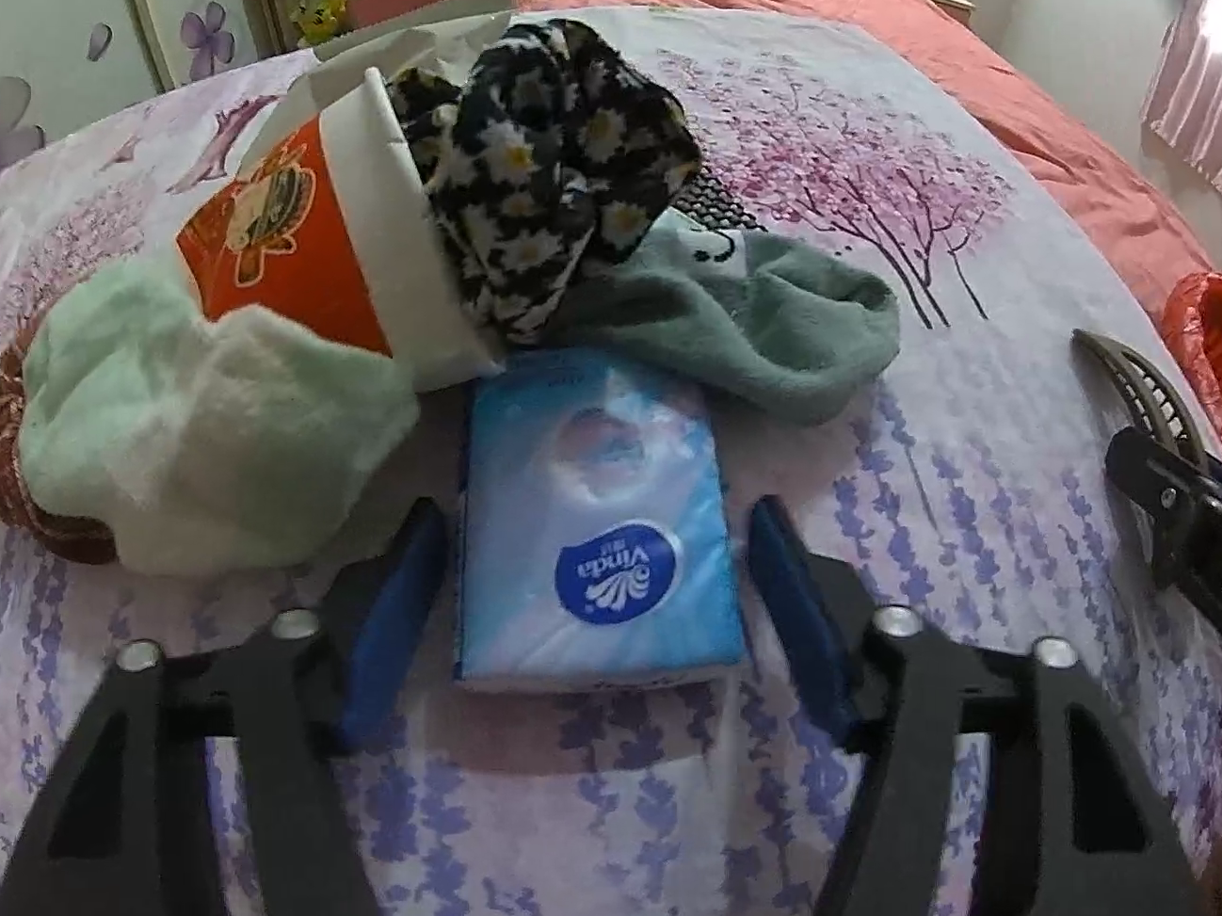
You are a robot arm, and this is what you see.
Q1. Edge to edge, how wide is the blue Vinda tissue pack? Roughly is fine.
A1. roughly 5 centimeters

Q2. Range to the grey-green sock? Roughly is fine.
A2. roughly 13 centimeters

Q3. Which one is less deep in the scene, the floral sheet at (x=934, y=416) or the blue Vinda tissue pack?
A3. the blue Vinda tissue pack

